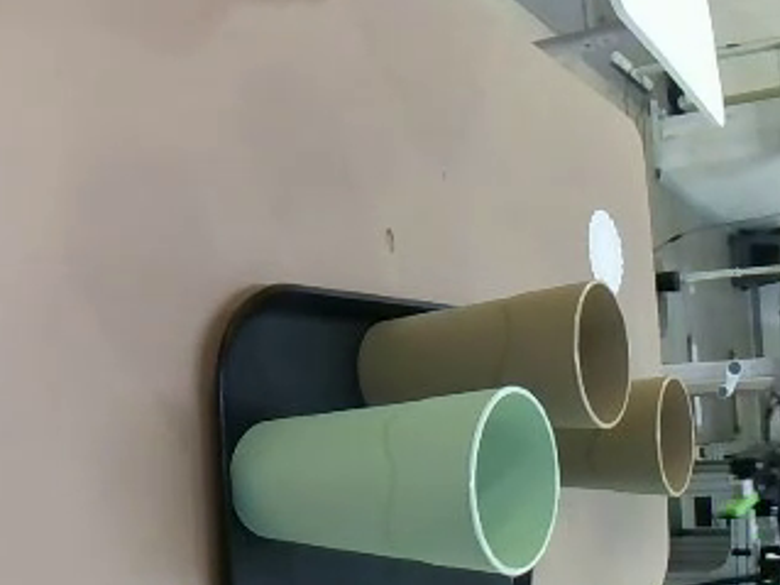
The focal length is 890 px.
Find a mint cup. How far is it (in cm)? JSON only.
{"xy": [443, 480], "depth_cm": 37.8}
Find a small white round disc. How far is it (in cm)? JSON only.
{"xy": [607, 258], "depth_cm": 95.7}
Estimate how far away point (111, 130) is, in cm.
40.6
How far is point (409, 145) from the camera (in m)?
0.637
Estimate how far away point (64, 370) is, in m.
0.380
